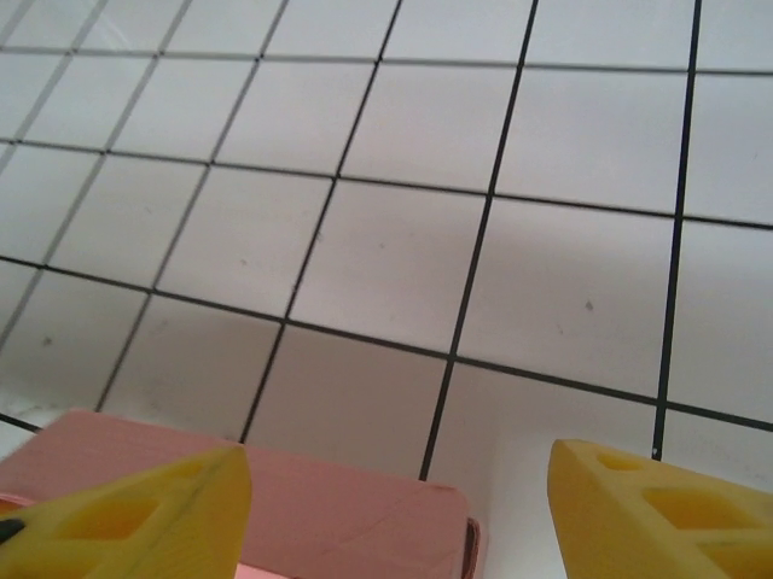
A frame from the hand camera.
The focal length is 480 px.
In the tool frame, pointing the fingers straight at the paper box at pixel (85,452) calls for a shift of 10.6 cm left and 4.9 cm down.
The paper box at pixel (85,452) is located 12.8 cm from the end effector's fingertips.
